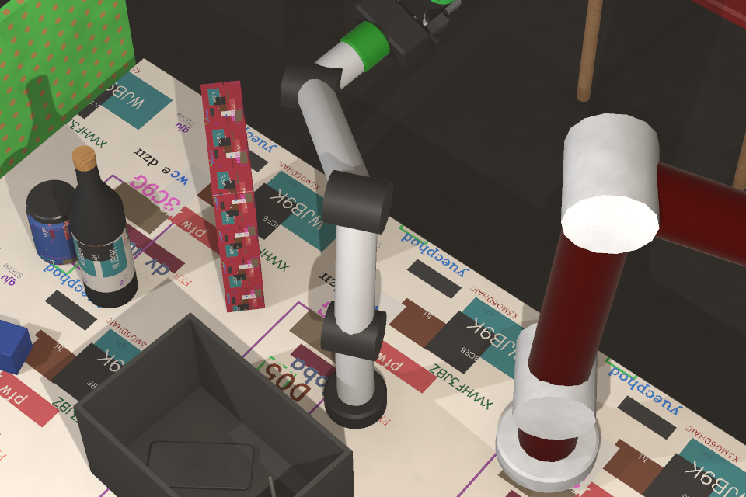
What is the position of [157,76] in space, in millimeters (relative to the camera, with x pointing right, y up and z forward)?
(-339, 270, 2858)

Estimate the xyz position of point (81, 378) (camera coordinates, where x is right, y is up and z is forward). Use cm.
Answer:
(-40.4, -18.1, 252.8)

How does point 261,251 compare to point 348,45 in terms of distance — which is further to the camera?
point 261,251

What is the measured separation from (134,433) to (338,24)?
164.8 centimetres

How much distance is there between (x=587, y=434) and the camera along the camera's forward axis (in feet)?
7.971

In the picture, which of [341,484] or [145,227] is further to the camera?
[145,227]

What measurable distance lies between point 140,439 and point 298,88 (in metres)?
0.524

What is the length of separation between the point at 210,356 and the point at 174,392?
95mm

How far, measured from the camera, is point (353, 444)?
2463mm

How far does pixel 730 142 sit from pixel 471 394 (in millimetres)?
1403

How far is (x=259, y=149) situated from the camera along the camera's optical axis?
9.086ft

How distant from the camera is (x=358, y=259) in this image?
2223 mm

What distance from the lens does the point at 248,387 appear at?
93.60 inches

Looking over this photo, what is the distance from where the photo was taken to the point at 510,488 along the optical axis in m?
2.422

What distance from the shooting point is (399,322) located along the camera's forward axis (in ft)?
8.464

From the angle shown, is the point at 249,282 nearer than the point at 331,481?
No

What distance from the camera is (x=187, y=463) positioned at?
2434 mm
